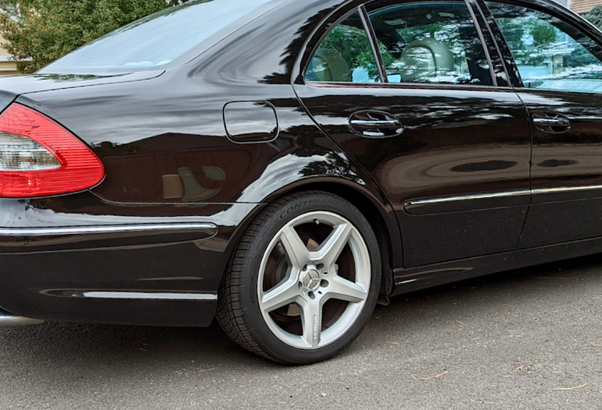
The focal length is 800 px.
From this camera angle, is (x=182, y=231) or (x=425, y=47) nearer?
(x=182, y=231)

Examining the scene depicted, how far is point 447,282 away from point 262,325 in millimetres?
1019

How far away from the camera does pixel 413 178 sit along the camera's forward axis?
3348mm

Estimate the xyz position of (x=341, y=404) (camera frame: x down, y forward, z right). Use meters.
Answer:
(0.72, 2.87, 0.15)

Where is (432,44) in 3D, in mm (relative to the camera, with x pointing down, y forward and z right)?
(-736, 3619, 603)

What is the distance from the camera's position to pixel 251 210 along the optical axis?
116 inches

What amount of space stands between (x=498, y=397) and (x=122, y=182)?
5.05ft

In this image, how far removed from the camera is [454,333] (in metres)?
3.60

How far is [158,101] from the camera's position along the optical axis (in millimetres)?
2821

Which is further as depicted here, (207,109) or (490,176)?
(490,176)

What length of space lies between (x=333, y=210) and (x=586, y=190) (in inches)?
59.1

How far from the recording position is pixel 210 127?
287 cm

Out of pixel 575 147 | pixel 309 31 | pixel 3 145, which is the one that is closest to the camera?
pixel 3 145

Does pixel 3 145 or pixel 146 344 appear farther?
pixel 146 344

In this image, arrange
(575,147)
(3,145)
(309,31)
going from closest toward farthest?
(3,145), (309,31), (575,147)

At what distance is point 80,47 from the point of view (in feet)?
12.7

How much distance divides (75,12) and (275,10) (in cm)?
2592

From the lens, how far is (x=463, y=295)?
13.8ft

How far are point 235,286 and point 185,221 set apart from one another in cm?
33

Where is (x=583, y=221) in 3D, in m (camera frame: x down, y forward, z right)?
(0.08, 3.98, 1.43)

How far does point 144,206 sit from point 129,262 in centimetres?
20

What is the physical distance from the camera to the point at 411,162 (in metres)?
3.33

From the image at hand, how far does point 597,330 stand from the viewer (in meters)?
3.57
